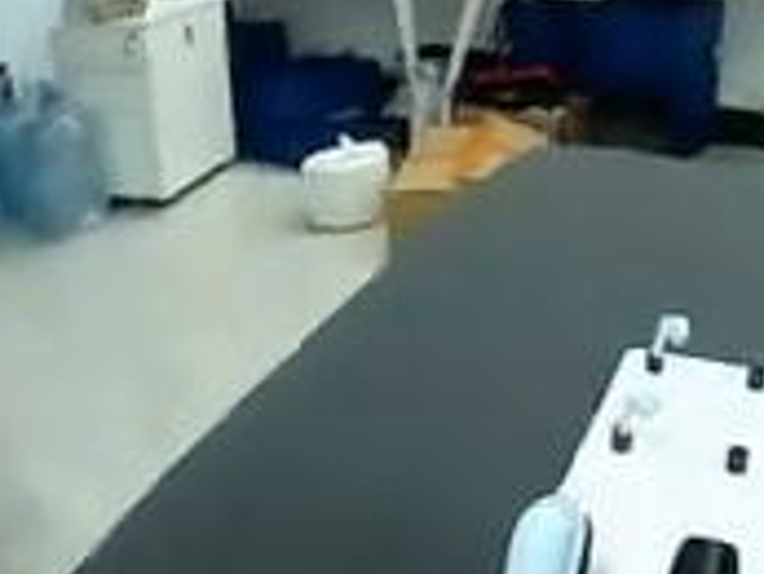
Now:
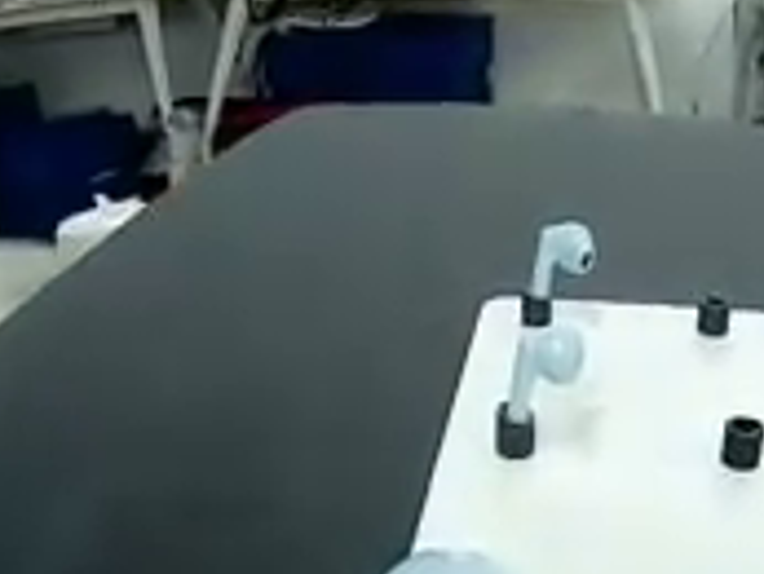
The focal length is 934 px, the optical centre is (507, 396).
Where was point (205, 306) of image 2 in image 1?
[459, 328]
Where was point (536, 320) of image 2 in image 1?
[653, 368]
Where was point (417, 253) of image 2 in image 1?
[589, 304]
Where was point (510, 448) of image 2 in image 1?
[617, 446]
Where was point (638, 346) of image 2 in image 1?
[708, 391]
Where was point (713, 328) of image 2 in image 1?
[755, 384]
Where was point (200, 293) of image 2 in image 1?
[457, 317]
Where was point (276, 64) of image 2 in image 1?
[517, 24]
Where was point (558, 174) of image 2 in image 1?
[708, 241]
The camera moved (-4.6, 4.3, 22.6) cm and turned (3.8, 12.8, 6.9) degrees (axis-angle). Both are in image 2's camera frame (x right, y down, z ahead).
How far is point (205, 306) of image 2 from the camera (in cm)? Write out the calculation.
Match in image 1: (459, 328)
Lens distortion: too large to triangulate
Depth: about 35.1 cm
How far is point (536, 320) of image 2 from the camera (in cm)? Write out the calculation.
Match in image 1: (653, 368)
Lens distortion: small
Without the rotation = (653, 368) rotated by (-3.8, -12.8, -6.9) degrees = (443, 425)
Parallax in y = 425 - 320 = 105 px
Pixels from centre = 425 - 396 = 29 px
Depth = (focal length * move down - pixels from centre * move ahead) / parallax = (934 * 4.3 - 29 * 22.6) / 105 = (4016.2 - 655.4) / 105 = 3360.8 / 105 = 32.0 cm
